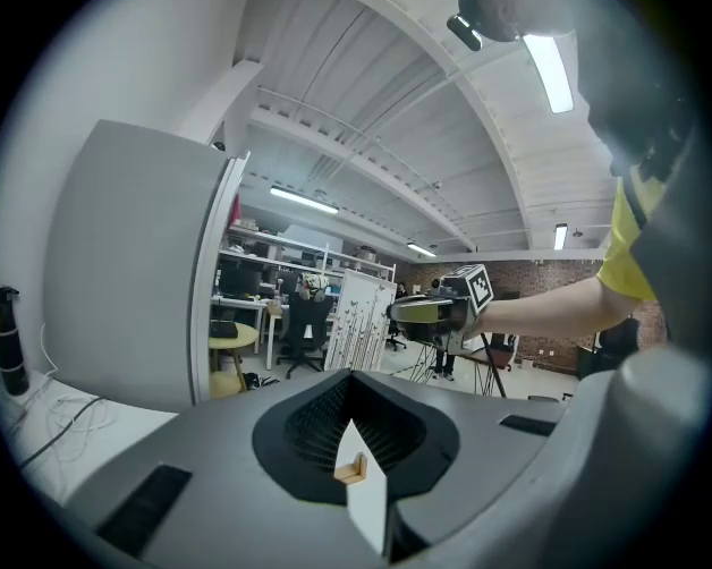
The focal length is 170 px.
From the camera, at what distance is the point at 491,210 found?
2495mm

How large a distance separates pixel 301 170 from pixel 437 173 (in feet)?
6.979

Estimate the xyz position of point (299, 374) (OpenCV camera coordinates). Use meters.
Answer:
(-0.707, 1.145, 1.975)

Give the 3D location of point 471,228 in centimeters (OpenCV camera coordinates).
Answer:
(263.7, -127.9, 339.5)

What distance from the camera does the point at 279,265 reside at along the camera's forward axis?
2.929m

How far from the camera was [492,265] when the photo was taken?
3.893 m

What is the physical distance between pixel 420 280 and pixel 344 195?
12.755 ft

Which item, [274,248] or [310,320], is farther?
[274,248]

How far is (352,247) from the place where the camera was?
15.938 ft

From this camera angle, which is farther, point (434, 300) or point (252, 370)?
point (252, 370)

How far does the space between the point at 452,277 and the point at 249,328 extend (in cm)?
148.8

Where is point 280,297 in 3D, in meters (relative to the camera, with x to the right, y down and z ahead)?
(-1.097, 0.193, 2.376)

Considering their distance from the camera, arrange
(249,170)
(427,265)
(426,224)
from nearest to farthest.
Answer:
(249,170) → (426,224) → (427,265)

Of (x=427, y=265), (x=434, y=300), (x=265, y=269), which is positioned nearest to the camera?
(x=434, y=300)

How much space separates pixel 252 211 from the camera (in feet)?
10.518

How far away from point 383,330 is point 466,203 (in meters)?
3.338

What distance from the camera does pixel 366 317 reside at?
0.241 metres

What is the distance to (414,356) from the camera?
3.392 metres

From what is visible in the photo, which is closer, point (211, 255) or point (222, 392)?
point (211, 255)

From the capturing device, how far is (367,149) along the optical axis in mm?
1849

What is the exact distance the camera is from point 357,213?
3857mm

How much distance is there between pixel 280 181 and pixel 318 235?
186.2 cm
